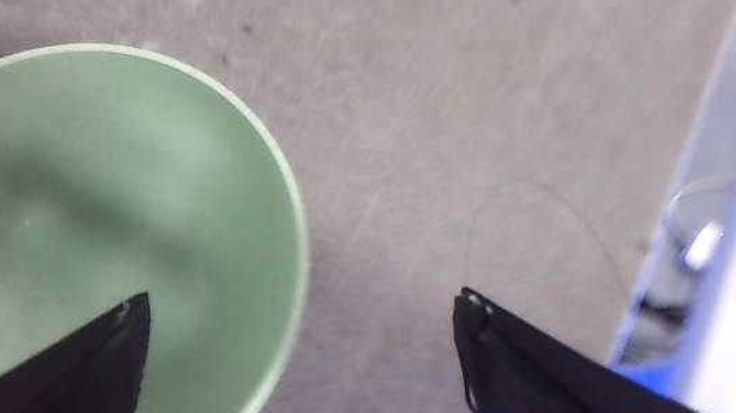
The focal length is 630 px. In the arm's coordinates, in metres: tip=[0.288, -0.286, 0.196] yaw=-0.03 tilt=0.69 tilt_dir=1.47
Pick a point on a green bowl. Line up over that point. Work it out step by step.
Green bowl: at (60, 241)
Going straight down, the gripper lands at: (282, 363)
Gap right in the picture ≈ -0.104 m
Gap up in the picture ≈ 0.054 m
Picture right, in the arm's axes = (cos(yaw), sin(yaw)) = (cos(-0.03), sin(-0.03)) = (1.000, -0.030)
Picture up, in the arm's axes = (-sin(yaw), cos(yaw)) = (0.030, 1.000)
Move = gap right × picture right + gap up × picture up = -0.104 × (1.000, -0.030) + 0.054 × (0.030, 1.000) = (-0.102, 0.057) m
Target = tip + move = (0.288, -0.286) + (-0.102, 0.057) = (0.186, -0.229) m
Length of the move = √((-0.102)² + 0.057²) = 0.117 m
Already lined up (within 0.02 m)? 0.117 ≥ 0.02, so no
